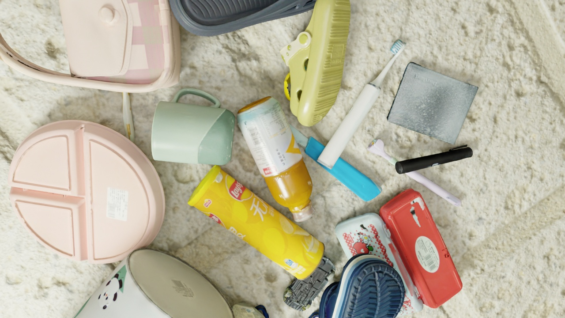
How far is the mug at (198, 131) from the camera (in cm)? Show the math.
Edge pixels: (151, 126), (234, 126)
True size across the view ≈ 11.8 cm
Size in pixels = 234 - 151 = 83 px
Focal length ≈ 410 px
Depth = focal length · true size / size in pixels = 410 · 11.8 / 83 = 58.3 cm
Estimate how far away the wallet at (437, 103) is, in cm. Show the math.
Edge pixels: (396, 92), (465, 118)
True size across the view ≈ 11.5 cm
Size in pixels = √((465 - 396)² + (118 - 92)²) = 74 px
Depth = focal length · true size / size in pixels = 410 · 11.5 / 74 = 63.7 cm
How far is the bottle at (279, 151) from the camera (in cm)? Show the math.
Edge pixels: (252, 102), (305, 220)
True size across the view ≈ 19.3 cm
Size in pixels = √((305 - 252)² + (220 - 102)²) = 129 px
Depth = focal length · true size / size in pixels = 410 · 19.3 / 129 = 61.3 cm
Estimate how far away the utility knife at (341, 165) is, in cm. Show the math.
Edge pixels: (289, 125), (379, 194)
True size across the view ≈ 17.6 cm
Size in pixels = √((379 - 289)² + (194 - 125)²) = 113 px
Depth = focal length · true size / size in pixels = 410 · 17.6 / 113 = 63.9 cm
